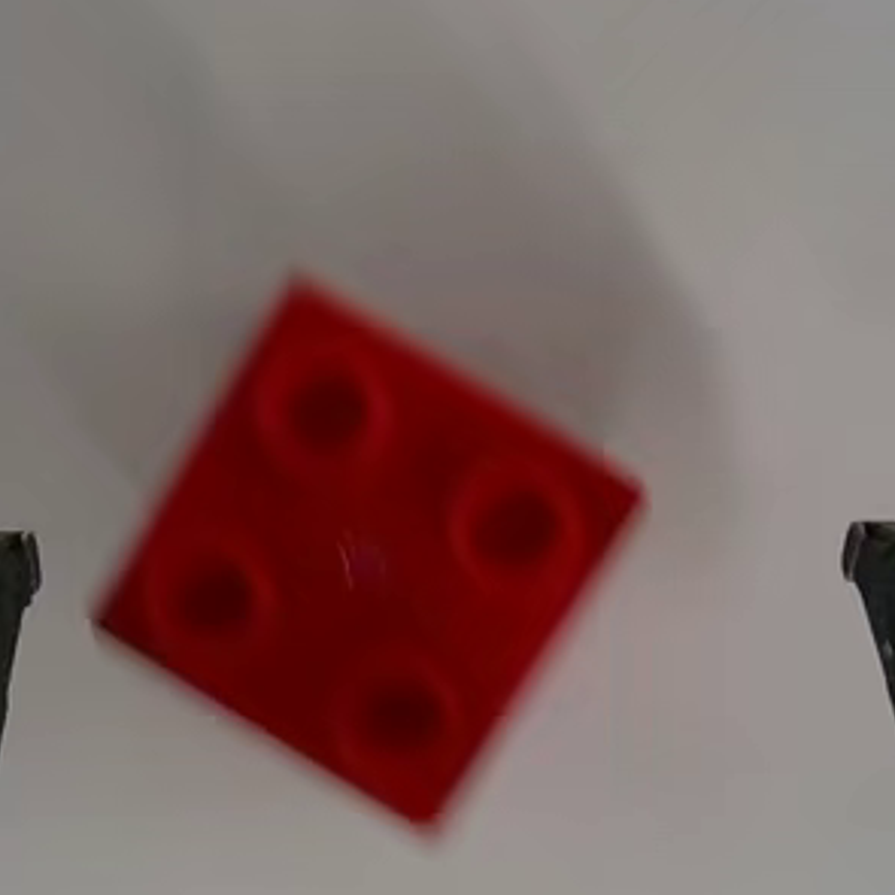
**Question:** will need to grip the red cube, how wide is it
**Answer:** That'd be about 0.035 metres.

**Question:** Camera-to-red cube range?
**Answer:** It's 0.103 metres away.

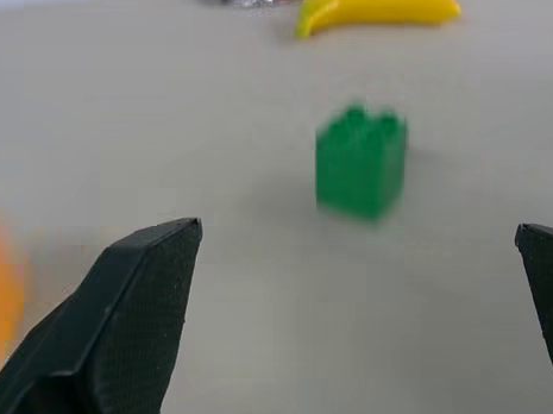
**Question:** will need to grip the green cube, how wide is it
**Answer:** That'd be about 0.040 metres.

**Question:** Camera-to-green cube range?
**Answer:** It's 0.194 metres away.

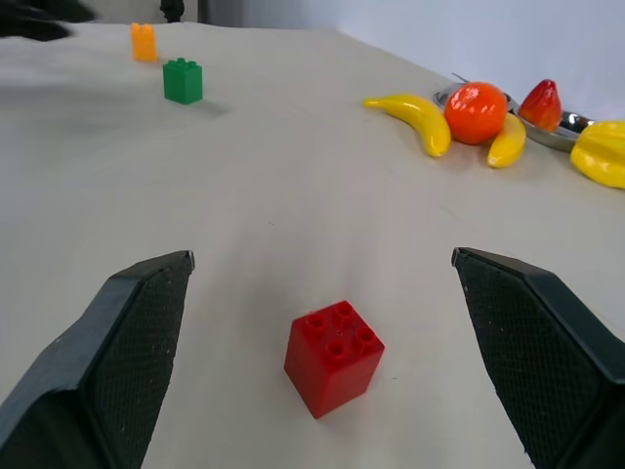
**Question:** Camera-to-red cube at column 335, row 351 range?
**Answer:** It's 0.171 metres away.

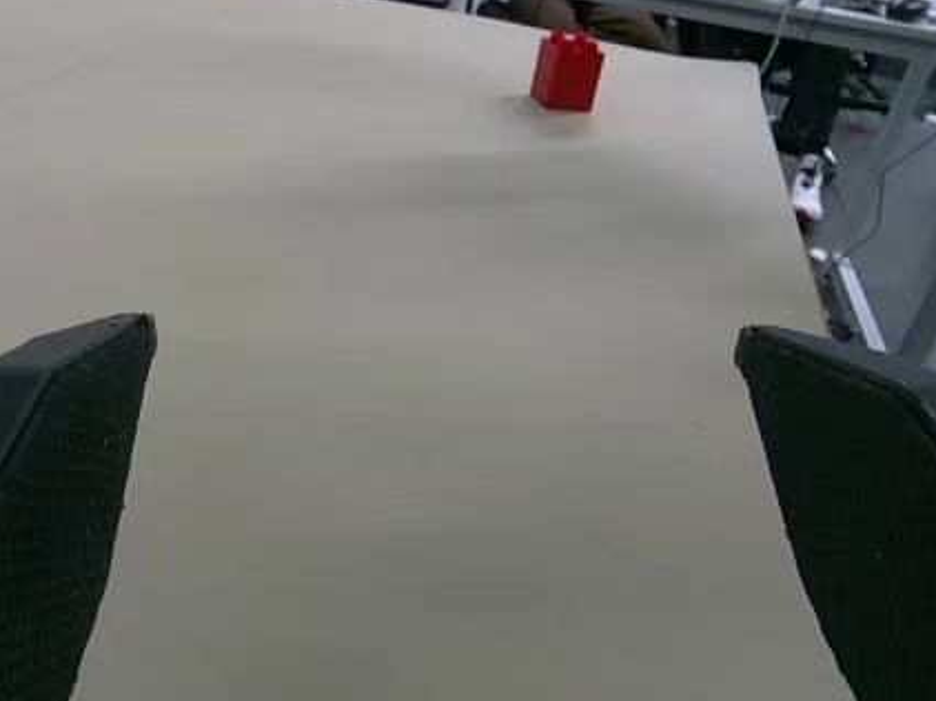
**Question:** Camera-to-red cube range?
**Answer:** It's 0.545 metres away.

